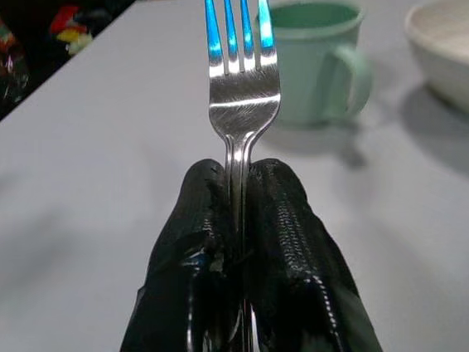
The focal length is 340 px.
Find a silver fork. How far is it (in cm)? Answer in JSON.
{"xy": [244, 103], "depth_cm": 11.1}
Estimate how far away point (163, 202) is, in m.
0.230
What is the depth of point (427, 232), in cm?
18.3
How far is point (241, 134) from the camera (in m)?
0.105
